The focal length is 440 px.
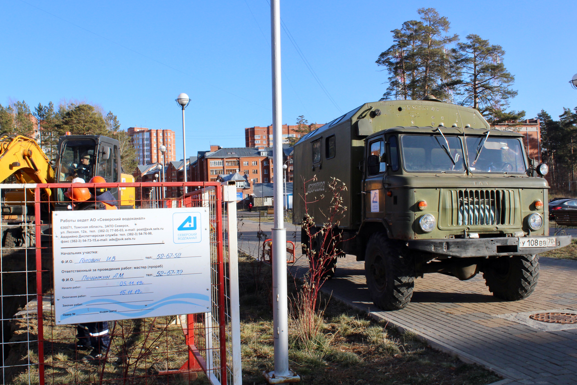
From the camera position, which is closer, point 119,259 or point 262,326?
point 119,259

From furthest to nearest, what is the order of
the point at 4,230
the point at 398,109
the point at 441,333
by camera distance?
the point at 4,230 → the point at 398,109 → the point at 441,333

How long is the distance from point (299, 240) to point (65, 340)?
13.0m

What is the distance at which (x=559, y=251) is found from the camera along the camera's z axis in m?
12.4

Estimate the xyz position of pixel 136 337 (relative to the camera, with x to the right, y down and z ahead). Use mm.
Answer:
(-2025, 1924, 5856)

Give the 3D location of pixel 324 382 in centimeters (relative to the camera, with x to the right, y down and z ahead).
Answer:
(34, 179, 416)

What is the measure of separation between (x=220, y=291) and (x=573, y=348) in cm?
374

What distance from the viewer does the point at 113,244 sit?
3.31 m

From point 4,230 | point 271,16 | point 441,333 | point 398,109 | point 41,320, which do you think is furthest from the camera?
point 4,230

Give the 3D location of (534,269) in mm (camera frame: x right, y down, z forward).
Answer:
(3595, 1126, 6479)

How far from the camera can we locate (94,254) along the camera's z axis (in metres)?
3.29

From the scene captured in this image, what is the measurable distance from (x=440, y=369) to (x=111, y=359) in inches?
137

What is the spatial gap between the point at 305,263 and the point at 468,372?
26.2 feet

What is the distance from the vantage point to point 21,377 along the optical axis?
4.52 metres

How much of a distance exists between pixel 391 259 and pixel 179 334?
3057mm

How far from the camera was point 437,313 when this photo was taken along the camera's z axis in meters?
6.25

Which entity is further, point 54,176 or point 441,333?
point 54,176

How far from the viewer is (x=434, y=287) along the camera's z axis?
820cm

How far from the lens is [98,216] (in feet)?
10.8

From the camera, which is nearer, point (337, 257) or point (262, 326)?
point (262, 326)

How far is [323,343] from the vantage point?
5.08 metres

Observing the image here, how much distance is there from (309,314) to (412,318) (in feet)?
5.30

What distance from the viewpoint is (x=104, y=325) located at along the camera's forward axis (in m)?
5.01
